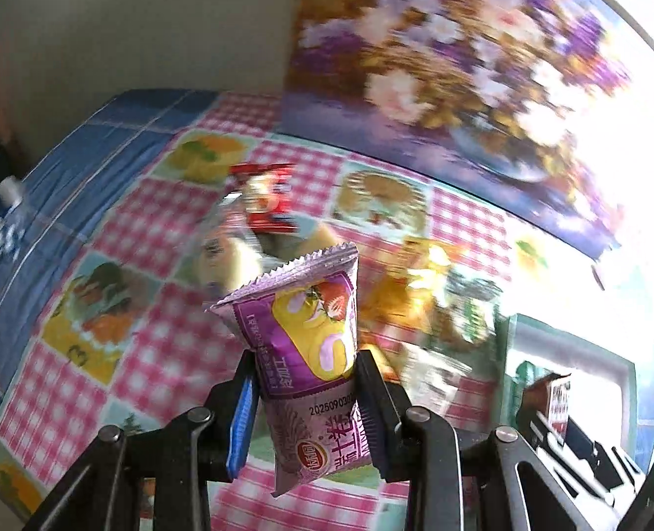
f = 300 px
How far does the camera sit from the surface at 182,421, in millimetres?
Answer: The z-distance from the camera to the surface at 182,421 is 68 millimetres.
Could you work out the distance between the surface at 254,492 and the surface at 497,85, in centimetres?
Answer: The segment joining the surface at 254,492 and the surface at 497,85 has a length of 49.6 centimetres.
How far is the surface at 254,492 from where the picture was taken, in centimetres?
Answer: The estimated depth of the surface at 254,492 from the camera is 17.5 centimetres.
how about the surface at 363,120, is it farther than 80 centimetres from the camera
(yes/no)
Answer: No.
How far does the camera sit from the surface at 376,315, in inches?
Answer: The surface at 376,315 appears at a camera distance of 10.4 inches.
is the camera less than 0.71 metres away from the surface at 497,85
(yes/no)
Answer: Yes.
